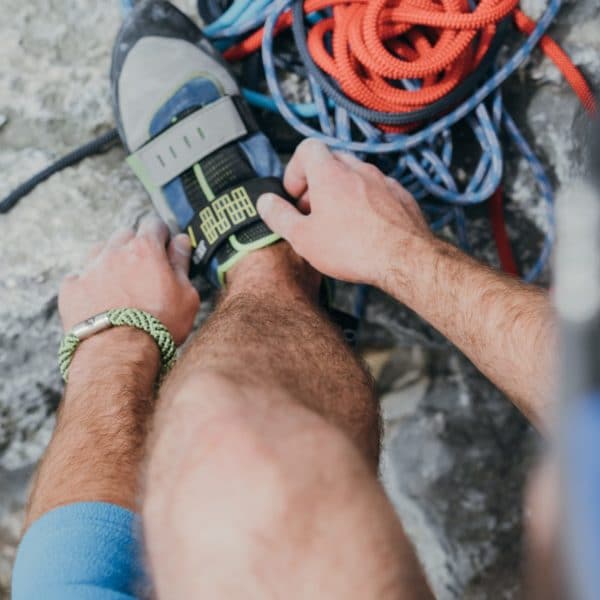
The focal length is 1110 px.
**Question:** Jaw opening for the green and white bracelet at pixel (118, 322) in mm? Use a full sentence.
**Answer:** To grasp the green and white bracelet at pixel (118, 322), the gripper must open about 71 millimeters.

**Question:** So how long's the metal bracelet clasp in mm? Use a full sentence.
**Answer:** The estimate for the length of the metal bracelet clasp is 25 millimeters.

**Question:** Tell me the width of the metal bracelet clasp in the real world. (in mm) Use a full sentence.
**Answer:** The true width of the metal bracelet clasp is 11 millimeters.

**Question:** What width must the gripper clear to close on the black fabric strap at pixel (228, 215) in mm? Use a full sentence.
**Answer:** Width-wise, the black fabric strap at pixel (228, 215) comes in at 28 millimeters.

